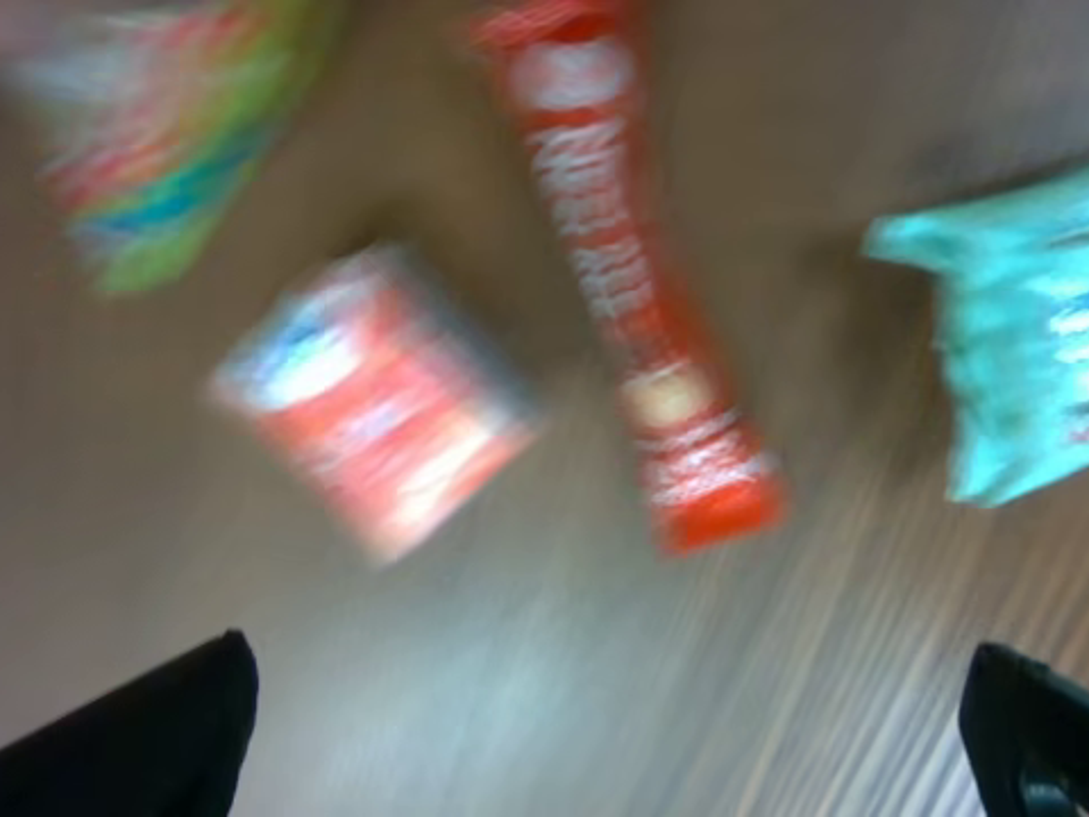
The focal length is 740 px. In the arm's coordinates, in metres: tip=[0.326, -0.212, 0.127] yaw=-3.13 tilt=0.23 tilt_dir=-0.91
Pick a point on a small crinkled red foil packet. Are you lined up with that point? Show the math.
Small crinkled red foil packet: at (556, 44)
Spot straight below the gripper: (669, 425)
Error right in the image ≈ -0.029 m
Error up in the image ≈ 0.099 m
Image right, in the arm's axes = (cos(yaw), sin(yaw)) = (cos(-3.13), sin(-3.13)) = (-1.000, -0.012)
Image up, in the arm's axes = (-sin(yaw), cos(yaw)) = (0.012, -1.000)
Move = error right * image right + error up * image up = -0.029 * (-1.000, -0.012) + 0.099 * (0.012, -1.000) = (0.030, -0.099) m
Goal = tip + move = (0.326, -0.212) + (0.030, -0.099) = (0.356, -0.311) m
Length of the move = sqrt(0.030^2 + (-0.099)^2) = 0.103 m
Lined up (within 0.02 m)? 0.103 >= 0.02, so no
